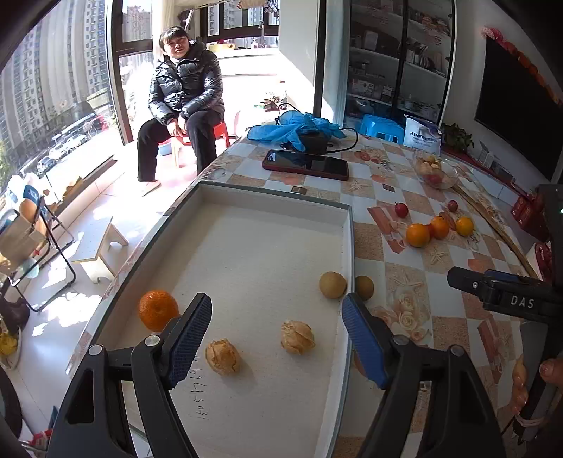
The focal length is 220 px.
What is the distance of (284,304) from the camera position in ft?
0.659

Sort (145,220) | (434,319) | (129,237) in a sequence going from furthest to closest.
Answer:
1. (145,220)
2. (129,237)
3. (434,319)

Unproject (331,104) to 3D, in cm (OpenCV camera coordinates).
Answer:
(39.1, -96.4, 128.5)

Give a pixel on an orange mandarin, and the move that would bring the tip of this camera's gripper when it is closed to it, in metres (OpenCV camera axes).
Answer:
(157,310), offset (-0.099, 0.023, 0.024)

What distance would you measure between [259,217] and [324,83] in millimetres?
1422

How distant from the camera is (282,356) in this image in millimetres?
165

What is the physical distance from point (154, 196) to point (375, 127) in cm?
154.7

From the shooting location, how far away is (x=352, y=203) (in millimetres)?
320

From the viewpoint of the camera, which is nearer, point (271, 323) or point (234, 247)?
point (271, 323)

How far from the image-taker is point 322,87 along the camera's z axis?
1196 millimetres

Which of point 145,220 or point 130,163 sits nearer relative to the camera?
point 145,220

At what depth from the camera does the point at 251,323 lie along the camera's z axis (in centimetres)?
18.5

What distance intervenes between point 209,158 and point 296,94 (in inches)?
30.74

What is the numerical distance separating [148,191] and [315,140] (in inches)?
51.03

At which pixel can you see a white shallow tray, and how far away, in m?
(278, 201), 0.277 m

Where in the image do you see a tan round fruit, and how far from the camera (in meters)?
[333, 284], 0.193 meters

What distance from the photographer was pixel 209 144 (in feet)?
3.575

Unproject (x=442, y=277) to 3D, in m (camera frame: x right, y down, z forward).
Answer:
(0.220, 0.049, 0.223)

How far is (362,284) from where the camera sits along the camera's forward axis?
19.5 cm

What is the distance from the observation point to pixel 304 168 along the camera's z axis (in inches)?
14.64
